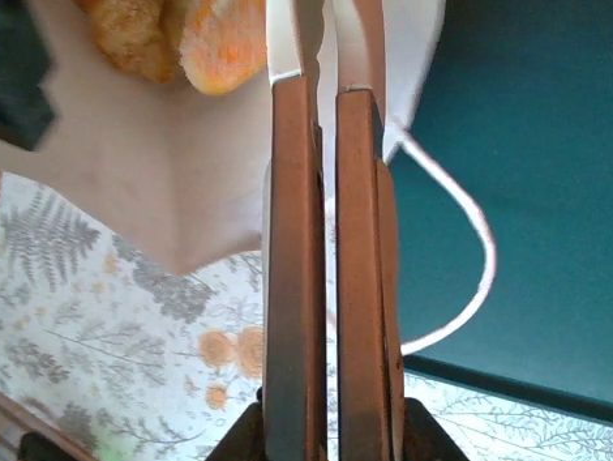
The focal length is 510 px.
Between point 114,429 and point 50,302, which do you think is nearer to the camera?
point 114,429

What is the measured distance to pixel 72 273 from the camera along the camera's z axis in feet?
1.633

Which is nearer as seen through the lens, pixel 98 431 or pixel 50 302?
pixel 98 431

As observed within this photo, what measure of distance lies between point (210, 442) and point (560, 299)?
0.284 meters

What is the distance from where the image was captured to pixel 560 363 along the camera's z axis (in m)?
0.280

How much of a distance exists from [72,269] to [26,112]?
0.396 m

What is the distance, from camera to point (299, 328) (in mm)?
83

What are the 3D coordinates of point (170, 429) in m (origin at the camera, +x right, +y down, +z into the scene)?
(-0.115, 0.168, 0.424)

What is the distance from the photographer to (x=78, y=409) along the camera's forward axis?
0.481 metres

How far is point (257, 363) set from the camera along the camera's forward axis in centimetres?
38.6

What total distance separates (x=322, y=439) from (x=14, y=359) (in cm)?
55.9

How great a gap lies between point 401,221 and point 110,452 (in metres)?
0.342

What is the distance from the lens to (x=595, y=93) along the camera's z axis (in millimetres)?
281

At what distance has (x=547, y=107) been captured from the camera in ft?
0.962

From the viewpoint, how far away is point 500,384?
0.294 metres

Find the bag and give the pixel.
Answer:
(138,159)

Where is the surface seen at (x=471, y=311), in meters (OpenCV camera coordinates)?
(0.101, 0.050, 0.306)

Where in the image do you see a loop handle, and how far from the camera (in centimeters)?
(472,244), 30.9 centimeters

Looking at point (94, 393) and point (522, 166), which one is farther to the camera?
point (94, 393)
